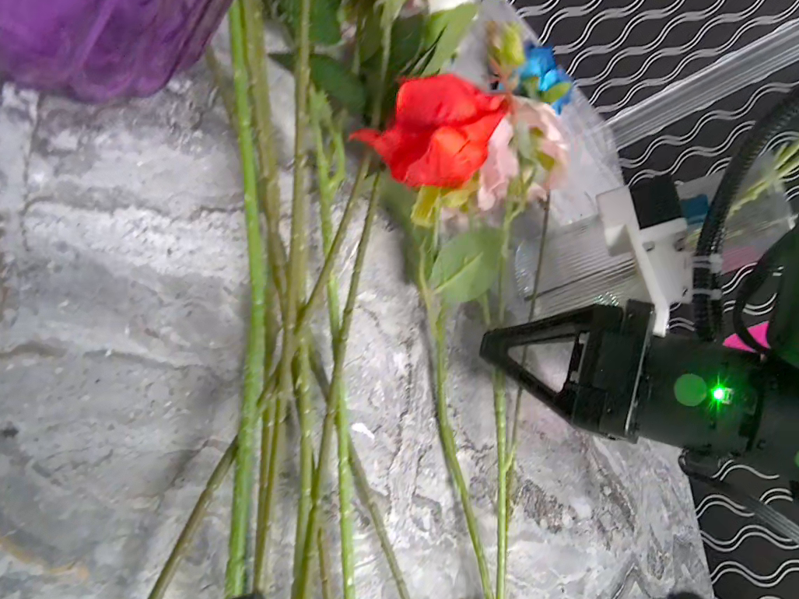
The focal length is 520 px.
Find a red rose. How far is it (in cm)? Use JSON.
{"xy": [431, 147], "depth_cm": 25.9}
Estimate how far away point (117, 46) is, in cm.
16.5
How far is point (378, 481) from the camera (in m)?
0.27
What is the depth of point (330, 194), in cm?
27.2
